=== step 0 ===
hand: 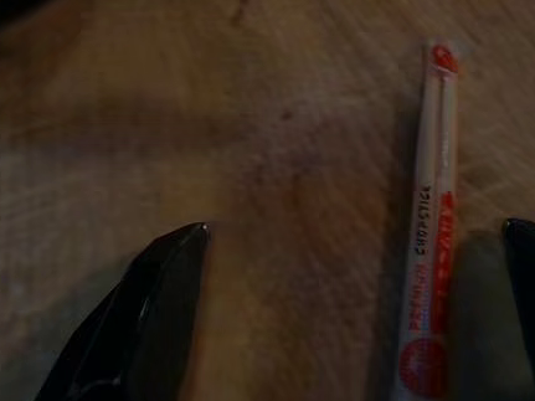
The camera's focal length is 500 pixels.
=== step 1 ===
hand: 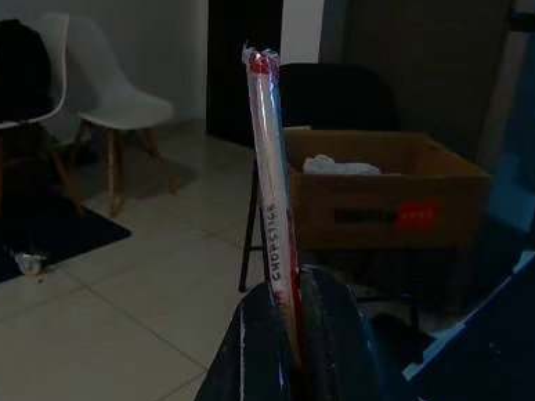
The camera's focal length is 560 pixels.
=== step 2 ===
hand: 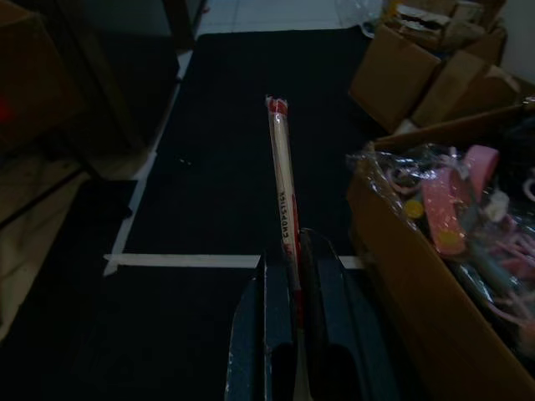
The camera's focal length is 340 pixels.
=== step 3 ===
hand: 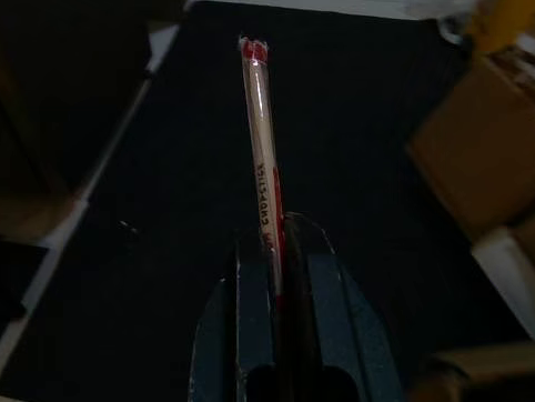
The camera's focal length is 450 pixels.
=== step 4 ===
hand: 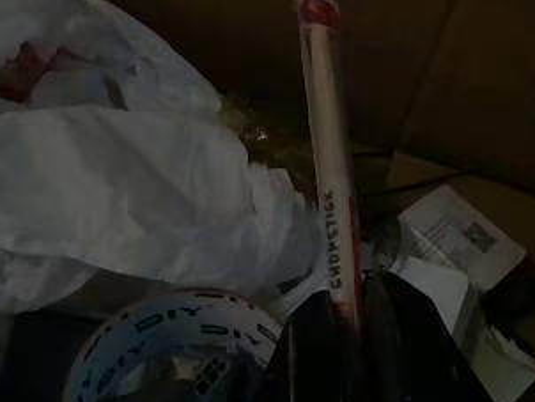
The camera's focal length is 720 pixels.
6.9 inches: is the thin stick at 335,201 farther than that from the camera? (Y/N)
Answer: N
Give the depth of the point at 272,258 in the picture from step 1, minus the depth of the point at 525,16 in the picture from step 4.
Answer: -5.8 inches
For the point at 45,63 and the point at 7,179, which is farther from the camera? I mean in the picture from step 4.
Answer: the point at 45,63
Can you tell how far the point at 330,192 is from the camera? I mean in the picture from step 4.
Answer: approx. 4.1 inches
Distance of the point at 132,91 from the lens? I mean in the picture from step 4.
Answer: approx. 12.2 inches
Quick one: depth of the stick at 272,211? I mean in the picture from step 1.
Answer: approx. 4.0 inches
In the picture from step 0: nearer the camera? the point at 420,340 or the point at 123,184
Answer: the point at 420,340
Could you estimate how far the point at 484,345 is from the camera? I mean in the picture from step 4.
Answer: approx. 12.6 inches
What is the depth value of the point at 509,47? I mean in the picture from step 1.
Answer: approx. 53.8 inches
